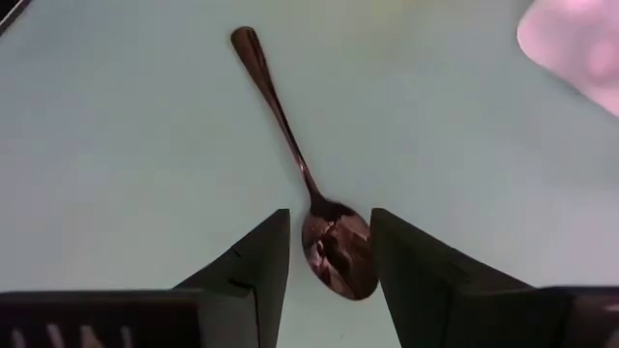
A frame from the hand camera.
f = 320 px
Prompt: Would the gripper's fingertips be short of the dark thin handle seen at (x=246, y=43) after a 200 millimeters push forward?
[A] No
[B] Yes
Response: A

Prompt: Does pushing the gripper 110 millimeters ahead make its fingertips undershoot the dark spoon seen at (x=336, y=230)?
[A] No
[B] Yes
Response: A

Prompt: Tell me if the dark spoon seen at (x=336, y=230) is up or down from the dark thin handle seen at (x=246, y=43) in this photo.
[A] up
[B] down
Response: B

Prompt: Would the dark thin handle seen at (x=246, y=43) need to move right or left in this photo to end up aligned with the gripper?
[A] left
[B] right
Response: B

